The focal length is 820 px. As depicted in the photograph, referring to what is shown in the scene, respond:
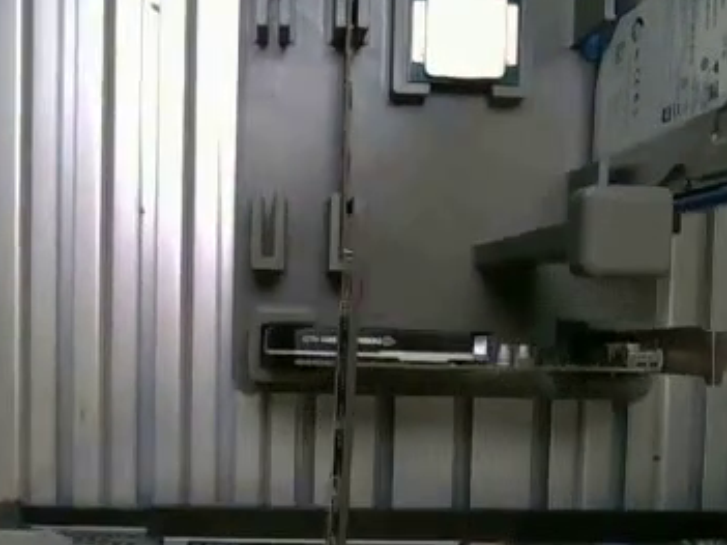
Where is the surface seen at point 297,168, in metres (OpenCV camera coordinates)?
(-0.033, -0.049, 0.399)

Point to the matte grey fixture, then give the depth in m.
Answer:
[435, 243], 0.406 m

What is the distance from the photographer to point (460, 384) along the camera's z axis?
40.7 cm

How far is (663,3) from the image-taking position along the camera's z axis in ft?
1.17

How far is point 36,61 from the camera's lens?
39.4 centimetres

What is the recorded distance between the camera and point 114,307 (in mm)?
392

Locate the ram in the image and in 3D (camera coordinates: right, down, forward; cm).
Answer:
(342, 222), at (-1.1, -2.3, 39.3)

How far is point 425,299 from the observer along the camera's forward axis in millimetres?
404

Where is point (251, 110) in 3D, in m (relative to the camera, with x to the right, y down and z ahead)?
(-0.055, -0.077, 0.399)

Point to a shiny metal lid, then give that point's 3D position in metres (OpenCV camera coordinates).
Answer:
[467,32], at (0.047, -0.111, 0.399)

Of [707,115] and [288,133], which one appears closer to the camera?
[707,115]

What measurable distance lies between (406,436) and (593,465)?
0.315ft

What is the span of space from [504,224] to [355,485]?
14.8cm

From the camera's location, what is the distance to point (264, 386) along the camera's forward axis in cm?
39.0

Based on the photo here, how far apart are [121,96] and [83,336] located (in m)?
0.12

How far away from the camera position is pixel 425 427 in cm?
40.9

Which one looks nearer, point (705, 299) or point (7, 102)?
point (7, 102)

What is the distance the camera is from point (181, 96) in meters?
0.40

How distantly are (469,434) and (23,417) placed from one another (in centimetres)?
22.3

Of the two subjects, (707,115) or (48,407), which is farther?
(48,407)
